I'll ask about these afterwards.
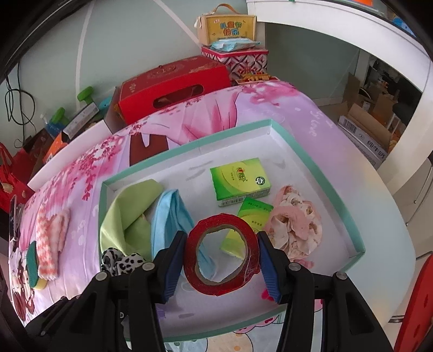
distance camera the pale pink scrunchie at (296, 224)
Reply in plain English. I'd say 0.123 m.
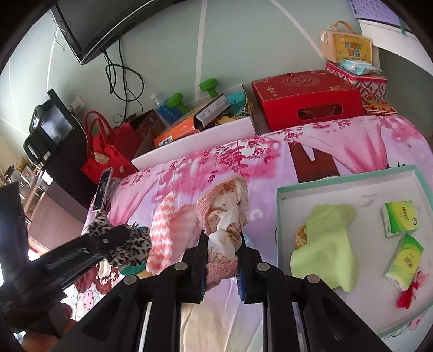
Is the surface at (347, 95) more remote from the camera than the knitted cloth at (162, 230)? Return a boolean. True
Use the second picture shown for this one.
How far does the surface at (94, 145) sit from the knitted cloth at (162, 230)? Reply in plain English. Estimated: 0.513 m.
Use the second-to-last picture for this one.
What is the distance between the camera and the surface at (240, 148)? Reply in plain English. That's 0.249 m.
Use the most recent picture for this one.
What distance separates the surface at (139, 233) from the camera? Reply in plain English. I'd say 0.180 m.
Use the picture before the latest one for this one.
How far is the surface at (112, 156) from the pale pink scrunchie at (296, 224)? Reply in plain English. That's roughly 0.346 m.
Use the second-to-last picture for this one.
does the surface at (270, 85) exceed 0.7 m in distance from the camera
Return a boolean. False
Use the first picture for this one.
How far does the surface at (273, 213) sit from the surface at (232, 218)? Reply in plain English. About 0.037 m.
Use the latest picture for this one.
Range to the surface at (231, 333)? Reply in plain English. The depth is 0.158 m.
